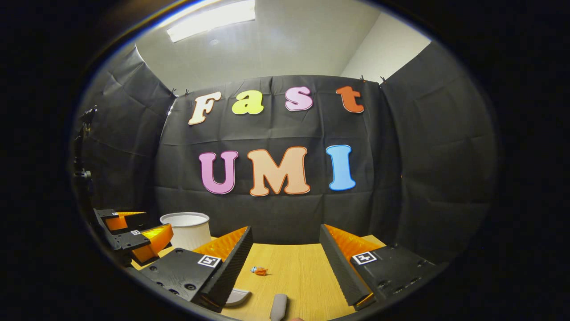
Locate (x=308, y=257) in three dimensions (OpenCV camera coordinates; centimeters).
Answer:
(11.7, 54.0, 58.2)

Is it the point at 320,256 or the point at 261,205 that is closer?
the point at 320,256

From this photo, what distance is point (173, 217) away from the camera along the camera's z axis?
52.3 cm

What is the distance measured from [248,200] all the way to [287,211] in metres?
0.263

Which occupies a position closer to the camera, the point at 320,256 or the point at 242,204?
the point at 320,256

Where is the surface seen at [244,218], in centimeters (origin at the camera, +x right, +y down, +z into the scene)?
(-27.2, 40.5, 84.6)

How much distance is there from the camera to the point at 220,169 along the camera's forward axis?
948 mm

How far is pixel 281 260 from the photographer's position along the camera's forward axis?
56.2 centimetres

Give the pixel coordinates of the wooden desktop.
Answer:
(303, 276)

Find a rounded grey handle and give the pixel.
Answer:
(279, 307)

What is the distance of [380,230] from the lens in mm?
787

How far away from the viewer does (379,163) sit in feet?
2.971

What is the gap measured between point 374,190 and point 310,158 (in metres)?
0.532

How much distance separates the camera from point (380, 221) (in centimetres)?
80.2

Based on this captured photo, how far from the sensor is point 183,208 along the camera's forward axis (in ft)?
2.847

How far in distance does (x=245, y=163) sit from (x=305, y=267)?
0.799m

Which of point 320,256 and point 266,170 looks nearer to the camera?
point 320,256

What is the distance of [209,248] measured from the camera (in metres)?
0.089

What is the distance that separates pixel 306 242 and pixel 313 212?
9.16 inches
